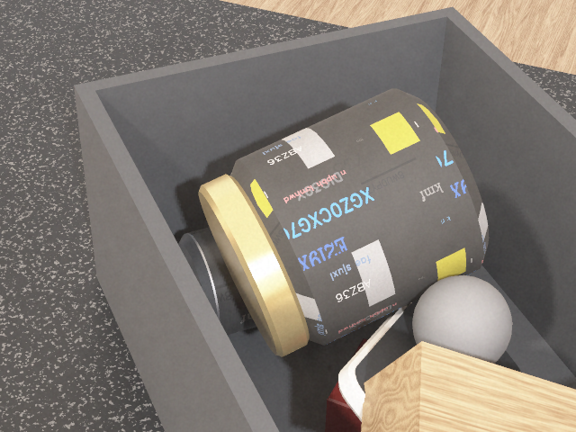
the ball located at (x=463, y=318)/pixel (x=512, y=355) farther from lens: Pixel (x=512, y=355).
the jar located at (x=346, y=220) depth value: 433 millimeters.
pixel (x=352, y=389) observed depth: 404 millimeters.
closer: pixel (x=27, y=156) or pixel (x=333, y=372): Pixel (x=333, y=372).
